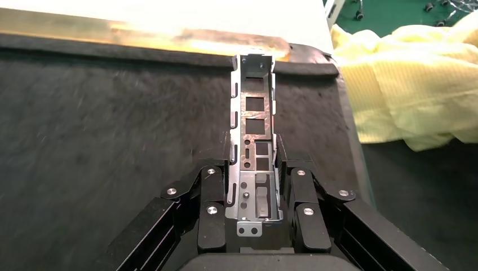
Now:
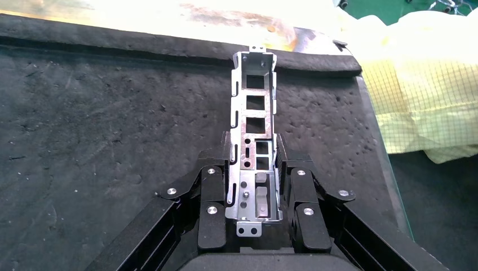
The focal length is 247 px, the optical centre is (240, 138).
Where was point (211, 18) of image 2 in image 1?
[227, 40]
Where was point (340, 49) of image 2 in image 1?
[327, 59]
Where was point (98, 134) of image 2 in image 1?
[154, 116]
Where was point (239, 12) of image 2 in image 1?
[249, 34]
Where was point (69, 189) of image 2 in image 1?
[138, 147]
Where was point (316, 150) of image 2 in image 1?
[300, 130]
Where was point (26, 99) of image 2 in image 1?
[110, 94]
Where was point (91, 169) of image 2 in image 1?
[150, 136]
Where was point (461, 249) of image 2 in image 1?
[433, 220]
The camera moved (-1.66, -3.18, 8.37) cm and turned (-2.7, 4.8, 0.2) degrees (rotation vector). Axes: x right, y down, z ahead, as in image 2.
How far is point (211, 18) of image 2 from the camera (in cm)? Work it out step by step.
Match in image 1: (227, 40)
Lens distortion: small
Corrected for the turn = (227, 40) rotated by (2.7, -4.8, -0.2) degrees = (205, 25)
Disparity in y = 25 - 18 = 7 px, too small to triangulate
Depth by eye: about 22.8 cm
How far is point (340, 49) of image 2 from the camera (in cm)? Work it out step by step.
Match in image 1: (327, 59)
Lens distortion: small
Corrected for the turn = (327, 59) rotated by (2.7, -4.8, -0.2) degrees = (305, 48)
Disparity in x = 305 - 340 = -35 px
Pixels from centre = 305 - 240 = 65 px
Depth = (focal length * move right - pixels from centre * move ahead) / disparity = (247 * (-1.66) - 65 * 8.37) / (-35) = (-410.02 - 544.05) / (-35) = -954.07 / (-35) = 27.3 cm
